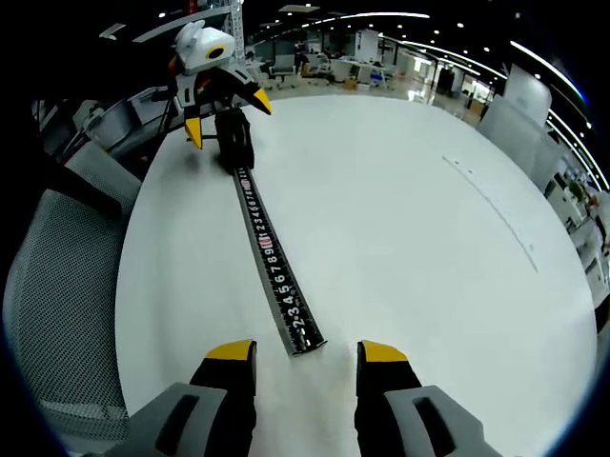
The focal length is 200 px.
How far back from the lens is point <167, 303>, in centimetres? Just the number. 15.4
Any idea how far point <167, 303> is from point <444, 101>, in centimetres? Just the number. 559.8
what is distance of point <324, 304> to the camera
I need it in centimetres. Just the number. 16.1
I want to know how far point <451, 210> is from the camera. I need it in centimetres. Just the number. 22.8
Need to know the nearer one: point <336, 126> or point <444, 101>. point <336, 126>
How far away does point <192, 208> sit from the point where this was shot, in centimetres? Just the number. 22.5
